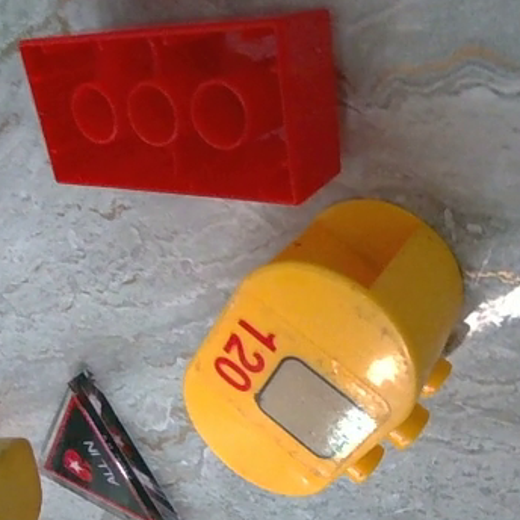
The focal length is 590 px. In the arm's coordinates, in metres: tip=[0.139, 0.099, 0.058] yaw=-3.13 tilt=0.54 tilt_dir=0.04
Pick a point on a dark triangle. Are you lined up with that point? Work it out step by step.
Dark triangle: at (109, 460)
Spot straight below the gripper: (340, 398)
Offset right in the picture ≈ -0.100 m
Offset up in the picture ≈ -0.089 m
Picture right, in the arm's axes = (cos(yaw), sin(yaw)) = (cos(-3.13), sin(-3.13)) = (-1.000, -0.012)
Picture up, in the arm's axes = (-sin(yaw), cos(yaw)) = (0.012, -1.000)
Move = offset right · picture right + offset up · picture up = -0.100 · (-1.000, -0.012) + (-0.089) · (0.012, -1.000) = (0.099, 0.090) m
Goal = tip + move = (0.139, 0.099) + (0.099, 0.090) = (0.238, 0.189) m
Distance to move = √(0.099² + 0.090²) = 0.134 m
Lined up (within 0.02 m)? 0.134 ≥ 0.02, so no
